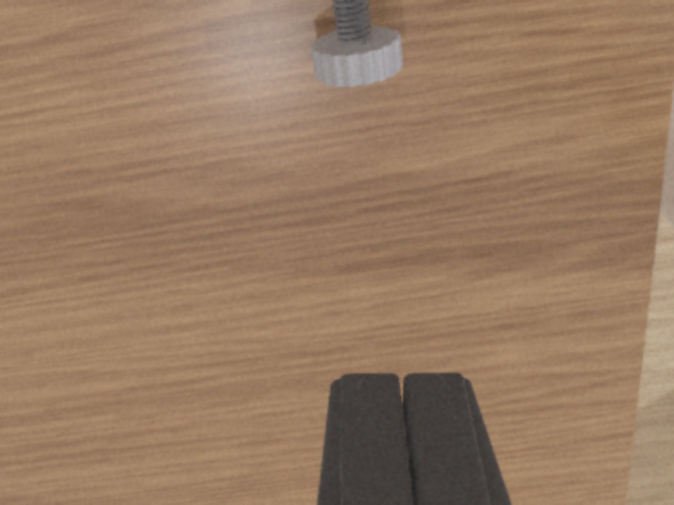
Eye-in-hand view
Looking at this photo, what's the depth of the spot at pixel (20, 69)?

Its depth is about 16.1 inches.

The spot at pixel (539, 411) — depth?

It's about 22.8 inches away.

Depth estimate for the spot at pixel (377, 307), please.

I'd estimate 20.2 inches.

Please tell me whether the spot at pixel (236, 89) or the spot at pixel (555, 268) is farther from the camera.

It's the spot at pixel (555, 268).

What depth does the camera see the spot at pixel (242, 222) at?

18.5 inches, roughly.

